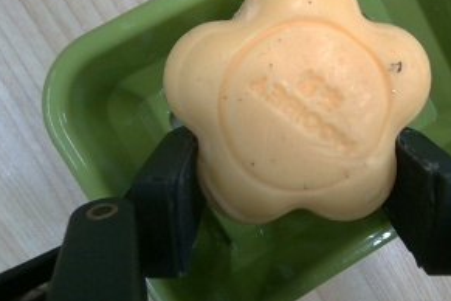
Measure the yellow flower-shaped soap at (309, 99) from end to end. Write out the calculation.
Physical size ≈ 5.6 cm
Edge pixels: (200, 182), (401, 30)
Size in the image = √((401 − 200)² + (182 − 30)²) = 252 px
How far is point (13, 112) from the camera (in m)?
0.117
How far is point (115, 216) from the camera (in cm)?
6.2
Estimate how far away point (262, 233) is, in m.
0.118
